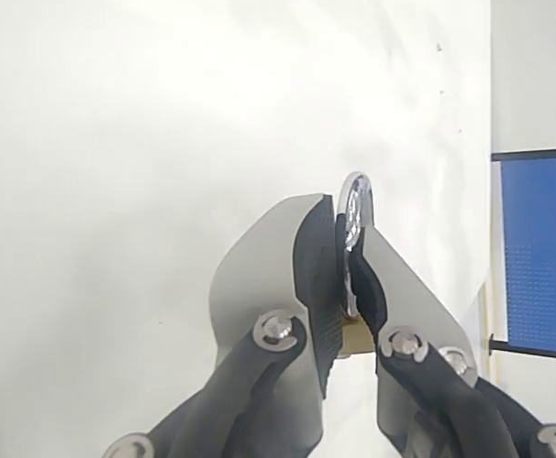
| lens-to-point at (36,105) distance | 12.6 centimeters. |
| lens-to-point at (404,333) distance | 10.0 centimeters. |
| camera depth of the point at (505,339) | 323.2 centimeters. |
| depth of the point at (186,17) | 16.3 centimeters. |
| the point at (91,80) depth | 13.7 centimeters. |
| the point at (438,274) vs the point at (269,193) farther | The point at (438,274). |
